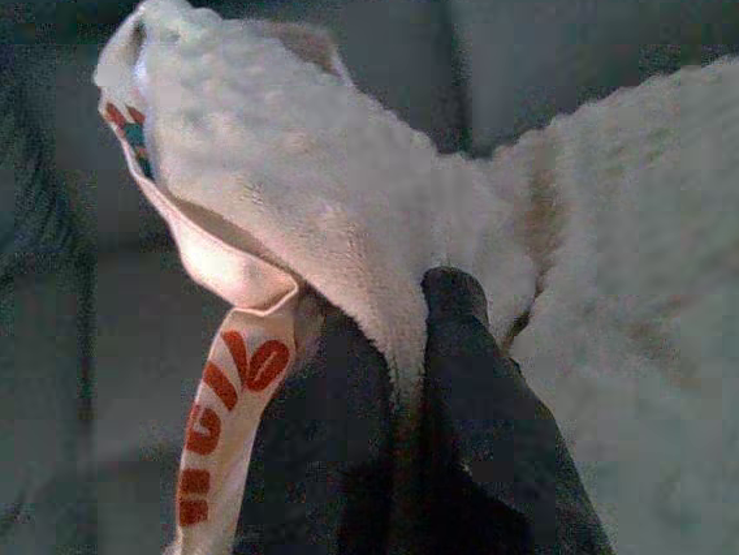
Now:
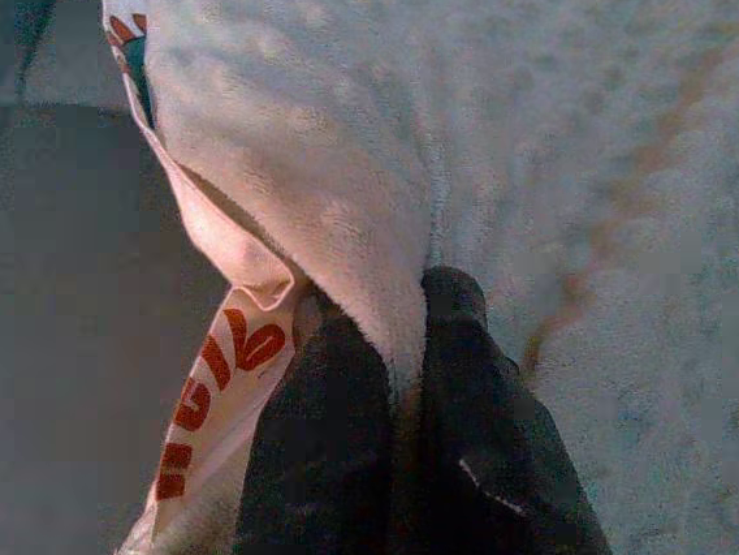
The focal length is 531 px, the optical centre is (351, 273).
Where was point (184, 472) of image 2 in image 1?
on the gripper
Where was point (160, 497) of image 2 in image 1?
on the gripper
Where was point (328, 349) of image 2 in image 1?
on the gripper
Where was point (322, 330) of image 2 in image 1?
on the gripper
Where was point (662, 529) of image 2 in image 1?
out of view
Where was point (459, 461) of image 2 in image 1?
on the gripper
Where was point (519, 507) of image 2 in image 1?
on the gripper
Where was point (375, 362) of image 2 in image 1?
on the gripper
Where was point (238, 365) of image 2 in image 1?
moved
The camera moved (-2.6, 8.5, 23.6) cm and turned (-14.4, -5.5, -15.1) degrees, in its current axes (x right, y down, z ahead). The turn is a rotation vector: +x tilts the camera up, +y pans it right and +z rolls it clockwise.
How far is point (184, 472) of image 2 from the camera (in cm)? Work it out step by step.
In image 1: it moves with the camera, so can't triangulate
Depth ≈ 9.0 cm
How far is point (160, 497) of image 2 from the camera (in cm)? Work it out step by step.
In image 1: it moves with the camera, so can't triangulate
Depth ≈ 8.6 cm
